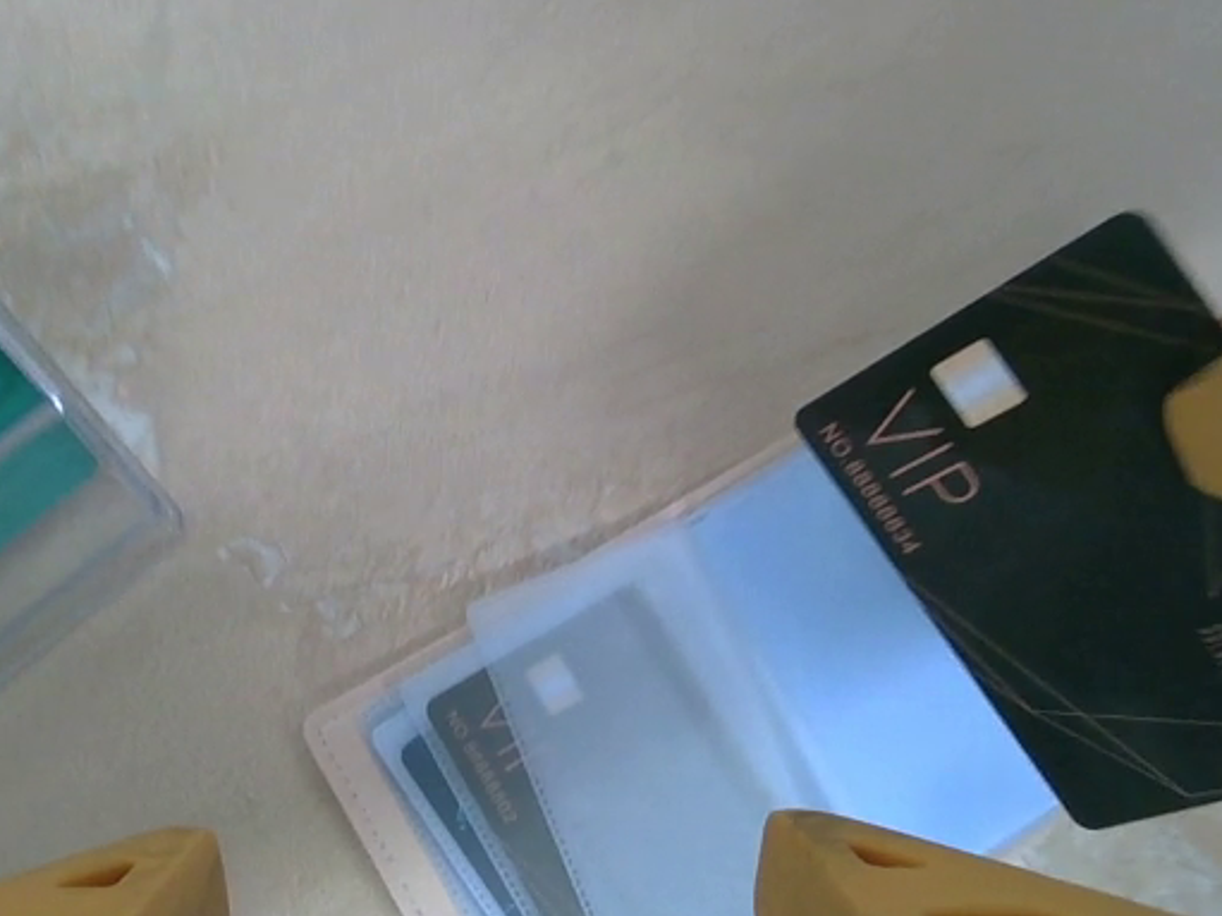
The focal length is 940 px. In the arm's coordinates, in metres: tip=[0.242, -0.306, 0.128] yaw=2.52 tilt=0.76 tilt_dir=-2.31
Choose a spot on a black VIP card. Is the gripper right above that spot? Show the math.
Black VIP card: at (1003, 458)
Spot straight below the gripper: (425, 829)
Gap right in the image ≈ 0.080 m
Gap up in the image ≈ 0.055 m
Image right, in the arm's axes = (cos(yaw), sin(yaw)) = (cos(2.52), sin(2.52)) = (-0.813, 0.582)
Image up, in the arm's axes = (-sin(yaw), cos(yaw)) = (-0.582, -0.813)
Move = gap right * image right + gap up * image up = 0.080 * (-0.813, 0.582) + 0.055 * (-0.582, -0.813) = (-0.097, 0.002) m
New position = tip + move = (0.242, -0.306) + (-0.097, 0.002) = (0.145, -0.304) m
Length of the move = sqrt((-0.097)^2 + 0.002^2) = 0.097 m
Lined up (within 0.02 m)? 0.097 >= 0.02, so no
